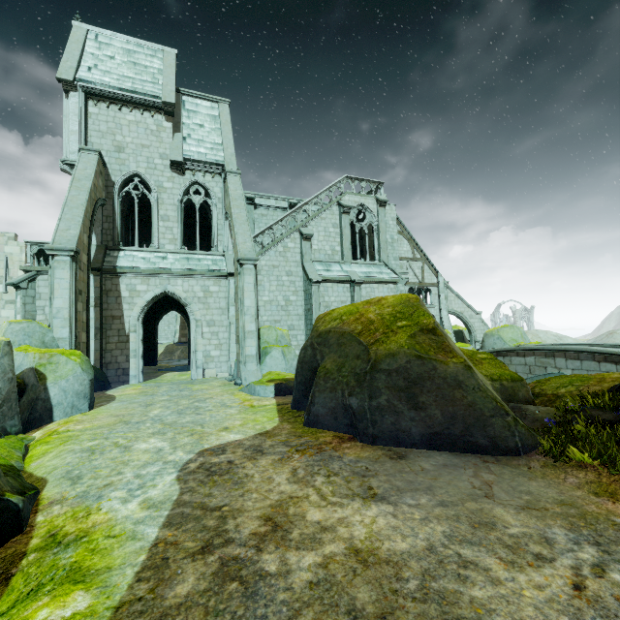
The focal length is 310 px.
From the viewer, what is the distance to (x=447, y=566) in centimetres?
295

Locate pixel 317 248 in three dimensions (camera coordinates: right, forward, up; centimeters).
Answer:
(51, 2191, 435)

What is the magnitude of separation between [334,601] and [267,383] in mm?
8978

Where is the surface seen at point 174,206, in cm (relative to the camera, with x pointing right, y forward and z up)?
(-781, 1792, 596)

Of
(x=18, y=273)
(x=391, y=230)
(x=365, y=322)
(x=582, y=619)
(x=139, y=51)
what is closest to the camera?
(x=582, y=619)

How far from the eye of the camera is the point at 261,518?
3.83 metres

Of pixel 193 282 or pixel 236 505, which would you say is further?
pixel 193 282

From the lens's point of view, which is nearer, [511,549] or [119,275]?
[511,549]

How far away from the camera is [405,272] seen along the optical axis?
27.1 metres

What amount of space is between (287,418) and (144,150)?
17.4 meters

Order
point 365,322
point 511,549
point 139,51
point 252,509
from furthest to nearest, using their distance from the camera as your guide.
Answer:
point 139,51, point 365,322, point 252,509, point 511,549

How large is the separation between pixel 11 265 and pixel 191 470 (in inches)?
1640

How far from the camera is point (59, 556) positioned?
3.43m

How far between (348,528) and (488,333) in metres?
26.6

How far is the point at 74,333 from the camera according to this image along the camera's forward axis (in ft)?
38.2

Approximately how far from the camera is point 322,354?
8.66 metres

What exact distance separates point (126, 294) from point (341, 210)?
14814 mm

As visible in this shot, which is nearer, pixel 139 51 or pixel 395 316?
pixel 395 316

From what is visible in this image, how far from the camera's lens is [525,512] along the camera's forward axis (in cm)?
372

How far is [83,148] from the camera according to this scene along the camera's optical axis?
49.5 feet

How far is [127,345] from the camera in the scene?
15.8 meters

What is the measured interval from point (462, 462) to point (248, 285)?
1110cm

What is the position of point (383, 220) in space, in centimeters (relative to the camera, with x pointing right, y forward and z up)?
(561, 2378, 687)
